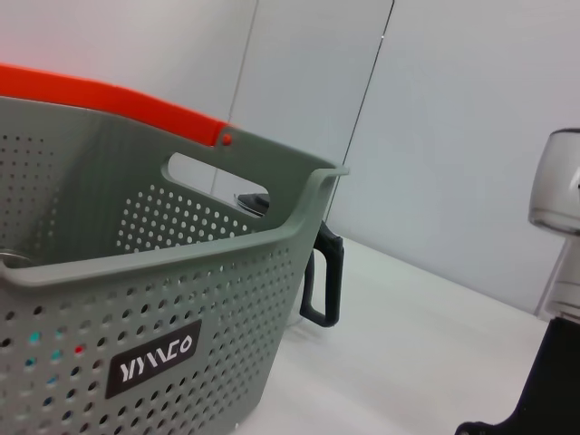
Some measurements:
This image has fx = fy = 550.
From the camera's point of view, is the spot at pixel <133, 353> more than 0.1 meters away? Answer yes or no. yes
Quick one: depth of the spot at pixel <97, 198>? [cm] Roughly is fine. 49 centimeters
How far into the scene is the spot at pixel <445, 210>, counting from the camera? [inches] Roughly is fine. 36 inches
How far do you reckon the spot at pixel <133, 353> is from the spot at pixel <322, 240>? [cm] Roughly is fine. 30 centimeters
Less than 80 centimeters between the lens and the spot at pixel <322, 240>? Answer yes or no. yes
